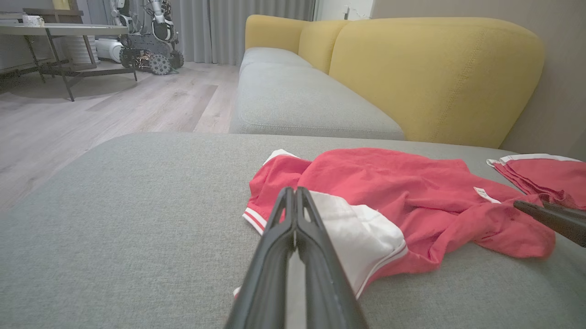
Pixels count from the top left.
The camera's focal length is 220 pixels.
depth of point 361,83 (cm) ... 109.2
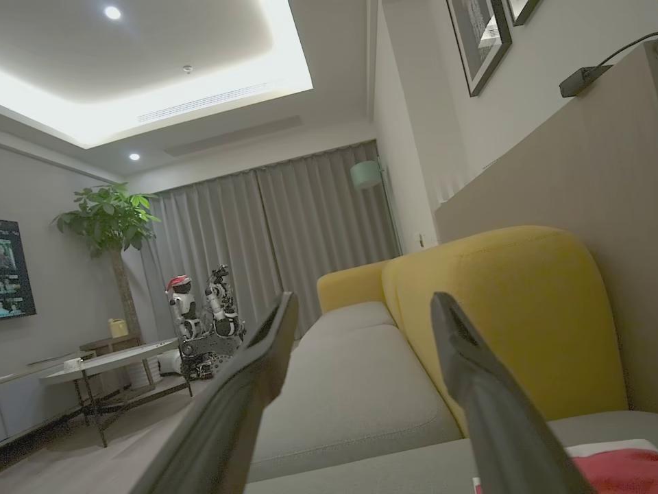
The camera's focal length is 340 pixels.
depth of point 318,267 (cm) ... 392.2
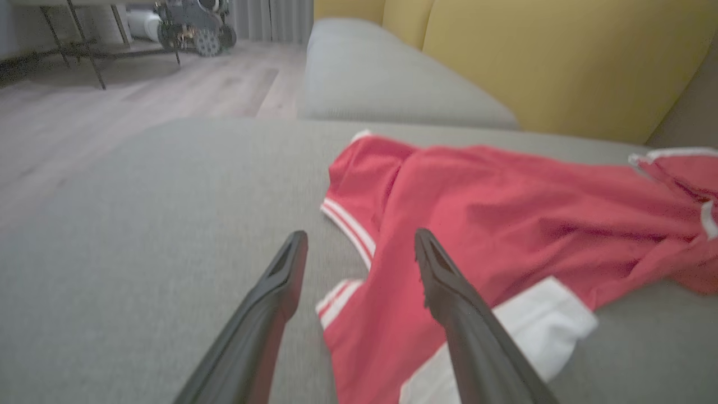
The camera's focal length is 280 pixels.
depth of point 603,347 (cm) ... 18.4
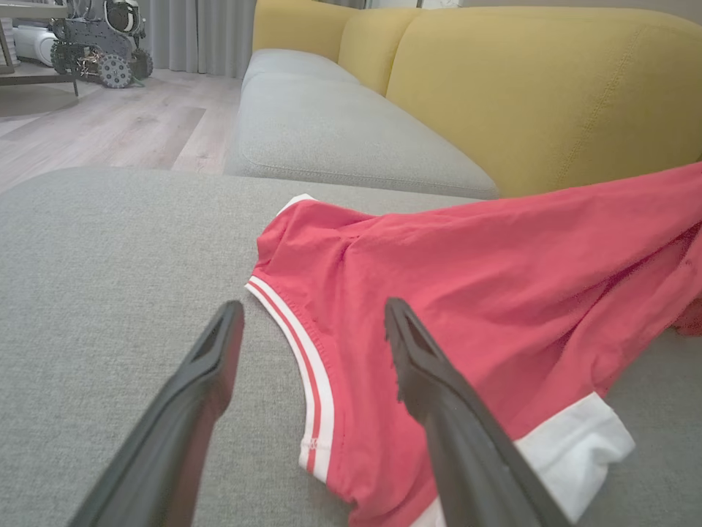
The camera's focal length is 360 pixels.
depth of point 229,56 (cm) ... 320.0
